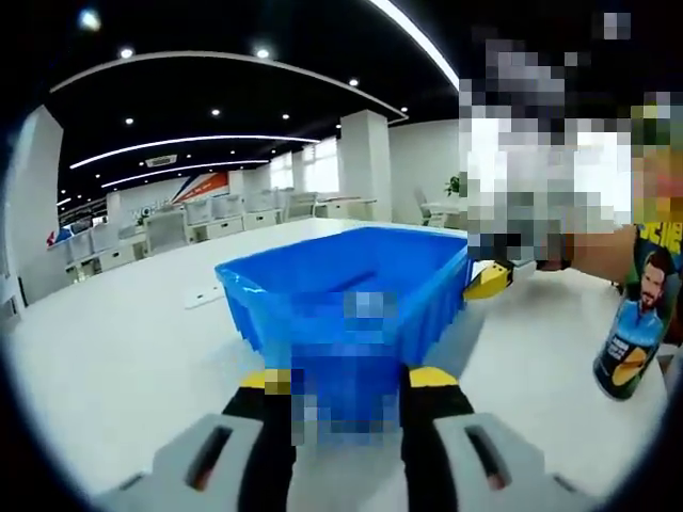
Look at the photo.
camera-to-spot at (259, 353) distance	17 cm
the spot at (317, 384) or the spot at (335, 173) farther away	The spot at (335, 173)
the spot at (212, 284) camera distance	33 cm
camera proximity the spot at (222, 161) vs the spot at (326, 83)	The spot at (326, 83)
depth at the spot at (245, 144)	512 cm
